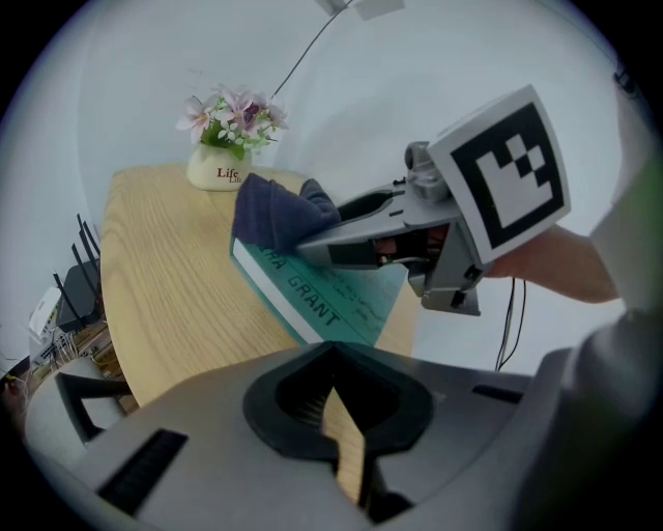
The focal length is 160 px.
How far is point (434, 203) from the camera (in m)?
0.098
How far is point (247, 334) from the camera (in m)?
0.115
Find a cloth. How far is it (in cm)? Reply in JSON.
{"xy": [271, 213], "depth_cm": 12.5}
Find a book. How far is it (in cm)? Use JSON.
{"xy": [321, 297], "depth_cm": 13.5}
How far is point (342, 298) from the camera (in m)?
0.146
